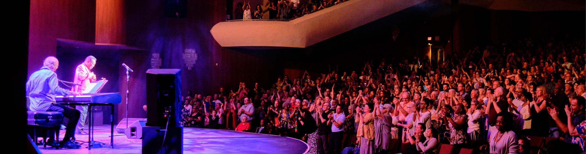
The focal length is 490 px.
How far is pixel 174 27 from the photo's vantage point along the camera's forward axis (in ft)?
44.1

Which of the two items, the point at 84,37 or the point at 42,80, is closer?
the point at 42,80

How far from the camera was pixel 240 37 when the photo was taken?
13.1m

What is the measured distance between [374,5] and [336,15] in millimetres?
987

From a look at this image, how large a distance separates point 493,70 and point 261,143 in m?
4.69

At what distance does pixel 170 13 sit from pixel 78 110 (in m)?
8.34

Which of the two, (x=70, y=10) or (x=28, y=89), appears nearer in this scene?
(x=28, y=89)

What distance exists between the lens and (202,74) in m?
13.9

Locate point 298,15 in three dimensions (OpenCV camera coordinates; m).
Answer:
(0.14, -1.65, 13.01)

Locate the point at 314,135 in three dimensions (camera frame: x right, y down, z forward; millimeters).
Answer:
(370, 1021, 8555)

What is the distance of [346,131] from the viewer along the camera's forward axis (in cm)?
861

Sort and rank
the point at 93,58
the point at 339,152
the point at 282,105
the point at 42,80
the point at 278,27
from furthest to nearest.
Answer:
the point at 278,27, the point at 282,105, the point at 339,152, the point at 93,58, the point at 42,80

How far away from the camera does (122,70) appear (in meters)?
13.2

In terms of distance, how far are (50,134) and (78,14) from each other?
6238 mm

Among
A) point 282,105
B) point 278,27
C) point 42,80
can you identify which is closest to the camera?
point 42,80

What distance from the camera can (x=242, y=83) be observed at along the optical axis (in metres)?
13.0

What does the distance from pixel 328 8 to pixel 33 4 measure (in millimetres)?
6828

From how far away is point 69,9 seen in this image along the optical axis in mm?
10711

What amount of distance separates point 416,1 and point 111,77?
8774 mm

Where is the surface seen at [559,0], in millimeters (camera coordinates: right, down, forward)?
(6658, -1911, 12148)

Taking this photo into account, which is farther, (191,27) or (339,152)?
(191,27)

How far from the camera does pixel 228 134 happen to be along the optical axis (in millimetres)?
8500

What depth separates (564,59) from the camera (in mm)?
8383
